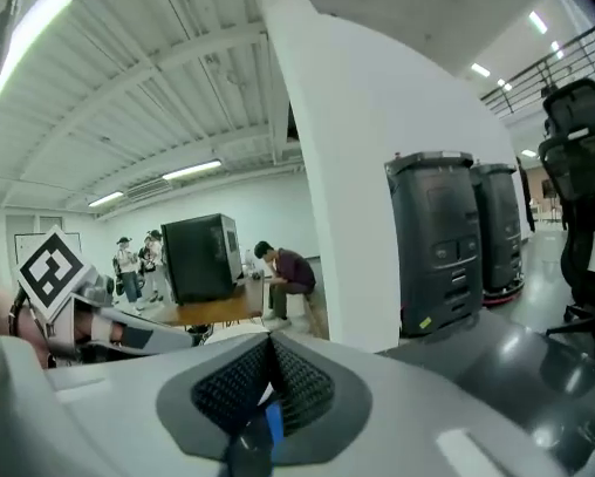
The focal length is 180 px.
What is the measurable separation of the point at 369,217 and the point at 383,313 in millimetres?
349

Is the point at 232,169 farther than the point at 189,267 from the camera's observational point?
Yes

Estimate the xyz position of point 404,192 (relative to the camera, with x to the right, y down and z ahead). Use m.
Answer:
(0.529, -0.225, 0.810)

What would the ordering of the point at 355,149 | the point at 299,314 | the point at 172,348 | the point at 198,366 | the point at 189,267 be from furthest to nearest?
the point at 299,314 → the point at 189,267 → the point at 355,149 → the point at 172,348 → the point at 198,366

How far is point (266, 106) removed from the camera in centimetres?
220.8

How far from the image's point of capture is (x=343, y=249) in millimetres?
573

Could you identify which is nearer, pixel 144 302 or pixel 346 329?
pixel 346 329

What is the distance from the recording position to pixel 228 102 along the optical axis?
76.59 inches

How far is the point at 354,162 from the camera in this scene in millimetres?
571

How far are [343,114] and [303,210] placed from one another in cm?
353.3

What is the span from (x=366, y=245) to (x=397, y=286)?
0.20m

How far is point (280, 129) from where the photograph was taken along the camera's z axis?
8.157ft

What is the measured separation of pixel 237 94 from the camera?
6.031ft

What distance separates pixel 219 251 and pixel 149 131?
103.55 inches

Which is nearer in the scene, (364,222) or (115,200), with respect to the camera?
(364,222)

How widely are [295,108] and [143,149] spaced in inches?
124.72

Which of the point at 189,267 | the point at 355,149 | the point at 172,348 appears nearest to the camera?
the point at 172,348

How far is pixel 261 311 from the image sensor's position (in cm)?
73.2

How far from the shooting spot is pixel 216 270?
35.79 inches

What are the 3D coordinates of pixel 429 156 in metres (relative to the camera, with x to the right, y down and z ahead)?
(0.615, -0.378, 0.700)

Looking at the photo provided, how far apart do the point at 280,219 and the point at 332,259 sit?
3506 mm

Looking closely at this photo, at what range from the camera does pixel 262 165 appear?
380.3 cm

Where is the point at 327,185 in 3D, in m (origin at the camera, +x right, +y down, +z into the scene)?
(0.098, -0.170, 0.563)
